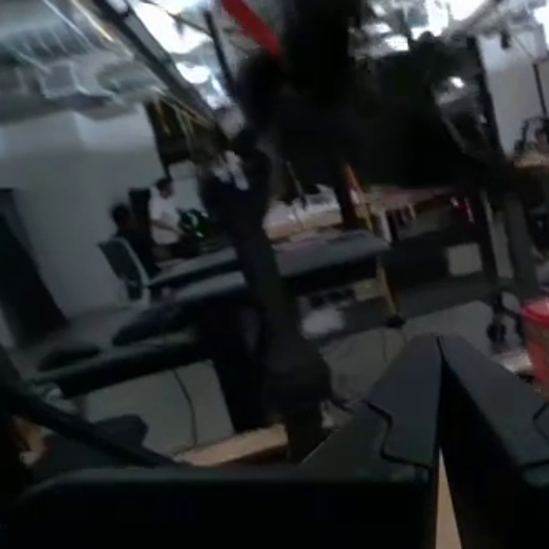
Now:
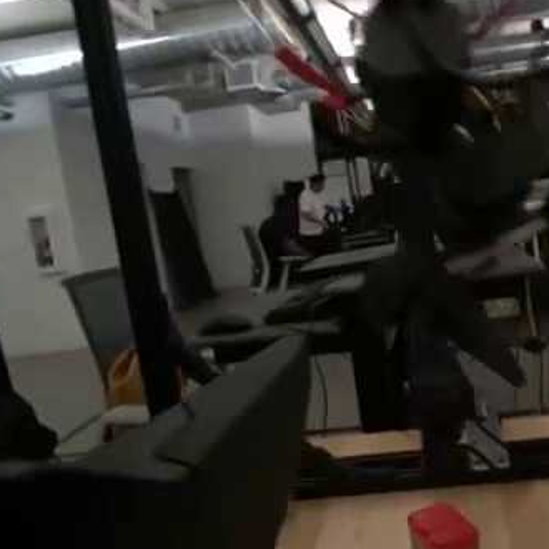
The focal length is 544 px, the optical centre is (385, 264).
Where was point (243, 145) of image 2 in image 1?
[74, 156]
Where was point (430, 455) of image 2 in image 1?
[294, 444]
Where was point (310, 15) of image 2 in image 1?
[126, 10]
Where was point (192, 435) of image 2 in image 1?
on the gripper
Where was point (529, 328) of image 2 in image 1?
[388, 307]
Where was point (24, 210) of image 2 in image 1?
out of view
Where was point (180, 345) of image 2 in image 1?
[6, 387]
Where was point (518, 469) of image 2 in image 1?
hidden
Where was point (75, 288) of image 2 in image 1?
out of view
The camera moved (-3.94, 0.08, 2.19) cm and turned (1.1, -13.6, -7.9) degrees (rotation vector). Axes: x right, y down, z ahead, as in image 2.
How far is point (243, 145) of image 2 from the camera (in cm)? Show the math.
In image 1: (74, 156)
Lens distortion: small
Without the rotation = (74, 156) rotated by (-1.1, 13.6, 7.9) degrees = (243, 147)
Parallax in y = 147 - 145 = 2 px, too small to triangulate
Depth by eye ~ 570.3 cm
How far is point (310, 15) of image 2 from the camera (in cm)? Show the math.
In image 1: (126, 10)
Lens distortion: small
Without the rotation = (126, 10) rotated by (-1.1, 13.6, 7.9) degrees = (305, 18)
Parallax in x = 305 - 310 = -5 px, too small to triangulate
Depth by eye ~ 348.3 cm
